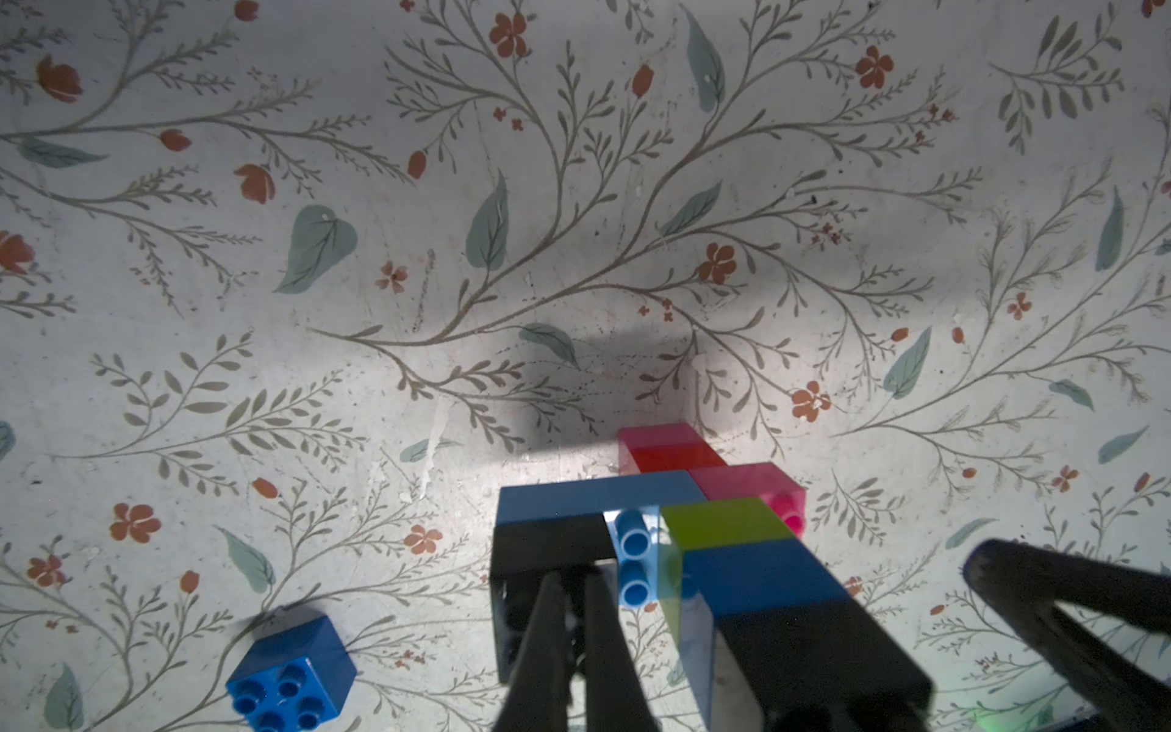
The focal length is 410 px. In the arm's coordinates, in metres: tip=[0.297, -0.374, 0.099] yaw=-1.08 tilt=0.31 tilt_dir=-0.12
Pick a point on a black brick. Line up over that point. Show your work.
Black brick: pixel (546, 551)
Spot straight below the gripper: (551, 450)
Offset right in the image ≈ -0.008 m
Offset up in the image ≈ 0.008 m, after correcting for the viewing angle (in raw pixels, the point is below the landing spot)
Image right, in the arm's axes = (cos(yaw), sin(yaw)) = (cos(-1.08), sin(-1.08)) = (0.471, -0.882)
Image up, in the arm's axes = (-sin(yaw), cos(yaw)) = (0.882, 0.471)
Move = offset right × image right + offset up × image up = -0.008 × (0.471, -0.882) + 0.008 × (0.882, 0.471) = (0.003, 0.011) m
Goal = tip + move = (0.297, -0.374) + (0.003, 0.011) = (0.300, -0.363) m
Distance to move = √(0.003² + 0.011²) = 0.011 m
Already lined up (within 0.02 m)? 0.011 < 0.02, so yes
